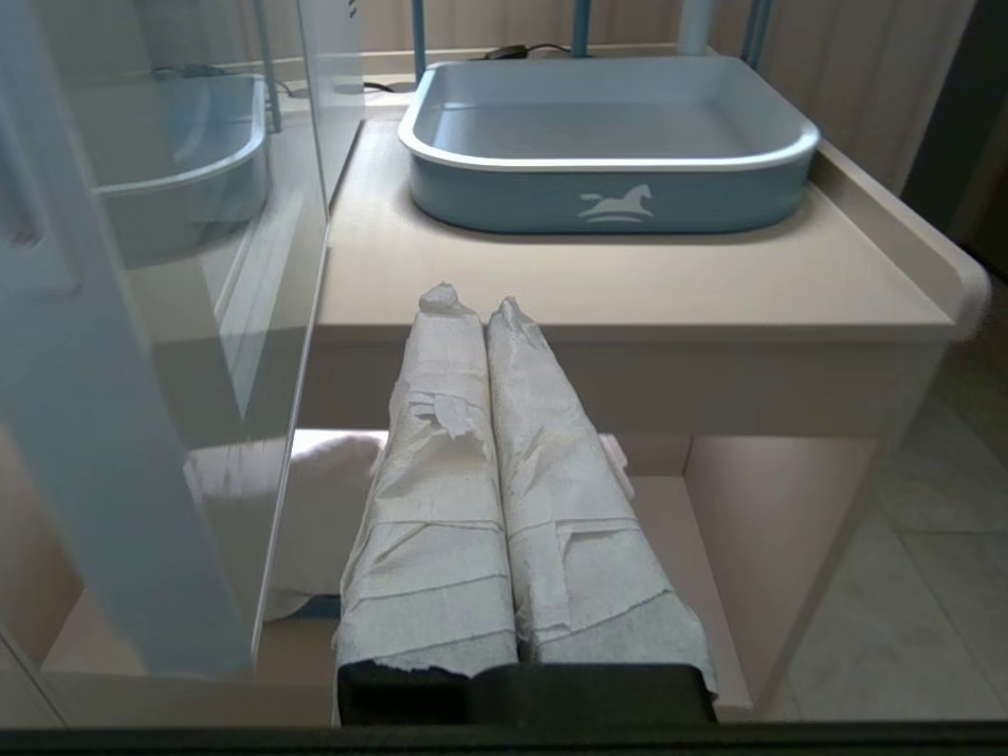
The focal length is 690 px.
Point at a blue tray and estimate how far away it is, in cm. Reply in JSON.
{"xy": [608, 143], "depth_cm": 72.6}
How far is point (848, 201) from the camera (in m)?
0.559
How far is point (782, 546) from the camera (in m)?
0.689
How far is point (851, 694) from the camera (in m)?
1.207
